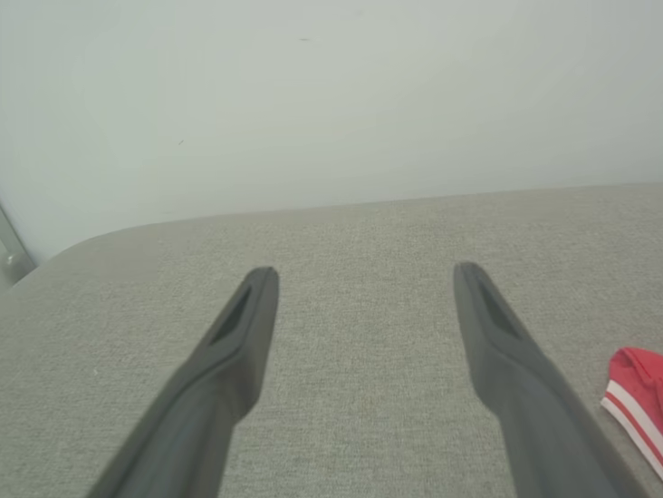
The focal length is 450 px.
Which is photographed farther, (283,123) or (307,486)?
(283,123)

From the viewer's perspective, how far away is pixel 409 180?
661mm

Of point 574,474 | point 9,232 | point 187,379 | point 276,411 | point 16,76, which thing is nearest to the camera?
point 574,474

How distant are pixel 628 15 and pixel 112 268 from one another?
2.183 feet

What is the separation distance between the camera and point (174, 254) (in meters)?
0.45

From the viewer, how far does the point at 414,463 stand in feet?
0.69

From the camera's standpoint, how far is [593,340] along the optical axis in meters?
0.25

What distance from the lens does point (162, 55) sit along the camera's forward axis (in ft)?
2.07

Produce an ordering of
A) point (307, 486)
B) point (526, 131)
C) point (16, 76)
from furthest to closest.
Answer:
point (16, 76)
point (526, 131)
point (307, 486)

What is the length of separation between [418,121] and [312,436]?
19.39 inches

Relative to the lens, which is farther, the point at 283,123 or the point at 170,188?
the point at 170,188

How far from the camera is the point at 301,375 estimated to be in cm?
27.1

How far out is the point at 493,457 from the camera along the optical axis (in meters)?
0.20

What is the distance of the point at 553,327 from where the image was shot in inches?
10.36

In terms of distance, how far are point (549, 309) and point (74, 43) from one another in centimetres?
69.4

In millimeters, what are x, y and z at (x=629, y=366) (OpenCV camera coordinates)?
(159, 63, 217)

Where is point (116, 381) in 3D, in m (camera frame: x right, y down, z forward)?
(-0.136, 0.085, 0.301)

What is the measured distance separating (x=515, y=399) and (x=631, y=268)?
11.62 inches

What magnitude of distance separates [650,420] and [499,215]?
9.49 inches

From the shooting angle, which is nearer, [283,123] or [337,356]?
[337,356]

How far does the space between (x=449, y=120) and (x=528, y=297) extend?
1.263 feet

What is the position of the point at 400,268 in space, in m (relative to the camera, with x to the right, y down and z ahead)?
(0.057, 0.015, 0.353)

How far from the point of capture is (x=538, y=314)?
27.5 centimetres
